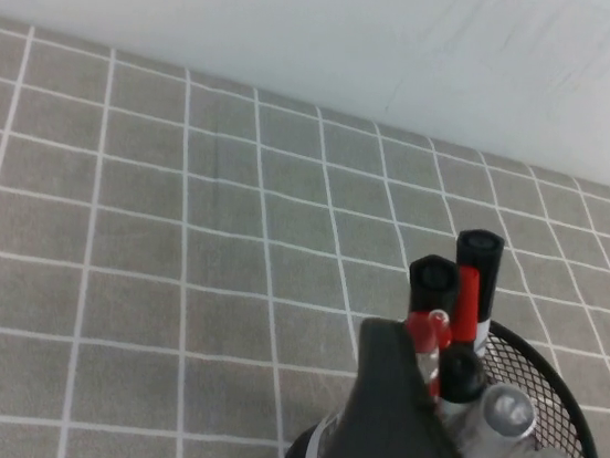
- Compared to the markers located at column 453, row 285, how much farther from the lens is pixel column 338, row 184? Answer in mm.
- 241 mm
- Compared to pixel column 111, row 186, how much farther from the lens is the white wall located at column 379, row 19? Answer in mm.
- 84 mm
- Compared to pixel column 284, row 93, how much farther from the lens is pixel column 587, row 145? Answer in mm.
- 75 mm
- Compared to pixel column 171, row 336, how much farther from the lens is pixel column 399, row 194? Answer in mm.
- 147 mm
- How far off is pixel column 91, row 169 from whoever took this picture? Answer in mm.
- 370 mm
